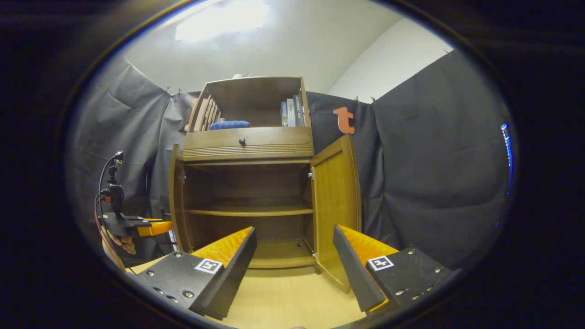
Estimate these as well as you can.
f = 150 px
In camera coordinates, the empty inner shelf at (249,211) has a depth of 21.7 inches.
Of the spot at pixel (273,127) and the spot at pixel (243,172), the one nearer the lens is the spot at pixel (273,127).
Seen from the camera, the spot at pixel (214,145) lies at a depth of 19.8 inches.
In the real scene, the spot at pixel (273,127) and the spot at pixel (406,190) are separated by 39.5 inches, point to point.
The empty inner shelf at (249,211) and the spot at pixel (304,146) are 14.5 inches apart.
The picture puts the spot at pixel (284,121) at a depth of 28.5 inches.
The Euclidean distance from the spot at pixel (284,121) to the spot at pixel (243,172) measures 16.6 inches.
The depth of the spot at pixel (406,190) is 32.6 inches.
